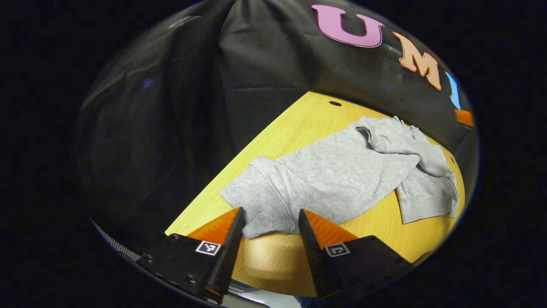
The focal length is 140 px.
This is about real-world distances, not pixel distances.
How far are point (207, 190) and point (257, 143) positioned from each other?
0.405 feet

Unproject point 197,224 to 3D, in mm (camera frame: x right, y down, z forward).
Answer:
(-85, 85, 118)

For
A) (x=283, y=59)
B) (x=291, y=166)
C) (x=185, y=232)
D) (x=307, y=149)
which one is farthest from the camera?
(x=283, y=59)

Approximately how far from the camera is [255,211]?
133 millimetres

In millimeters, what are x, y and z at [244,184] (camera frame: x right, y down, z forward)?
(-35, 36, 156)

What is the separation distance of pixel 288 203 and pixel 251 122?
57.3 cm

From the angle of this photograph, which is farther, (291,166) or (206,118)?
(206,118)

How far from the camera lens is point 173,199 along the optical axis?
1.176 ft

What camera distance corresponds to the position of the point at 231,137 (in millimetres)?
677

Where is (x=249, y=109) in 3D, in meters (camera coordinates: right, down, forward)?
(-0.111, -0.249, 0.593)

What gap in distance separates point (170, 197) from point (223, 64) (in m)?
0.614

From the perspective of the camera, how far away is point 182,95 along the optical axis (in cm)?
31.0

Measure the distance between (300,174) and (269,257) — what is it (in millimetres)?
122

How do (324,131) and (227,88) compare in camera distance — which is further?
(227,88)

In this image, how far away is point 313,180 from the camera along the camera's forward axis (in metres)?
0.171

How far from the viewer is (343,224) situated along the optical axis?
12.9 cm

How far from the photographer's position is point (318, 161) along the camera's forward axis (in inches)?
7.88

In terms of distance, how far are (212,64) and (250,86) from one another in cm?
20.5

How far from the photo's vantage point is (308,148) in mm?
222

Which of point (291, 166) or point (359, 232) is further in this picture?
point (291, 166)

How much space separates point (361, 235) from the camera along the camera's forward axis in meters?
0.114

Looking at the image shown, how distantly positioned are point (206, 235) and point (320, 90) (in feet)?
2.218

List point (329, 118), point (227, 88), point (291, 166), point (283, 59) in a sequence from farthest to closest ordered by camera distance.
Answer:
point (227, 88), point (283, 59), point (329, 118), point (291, 166)
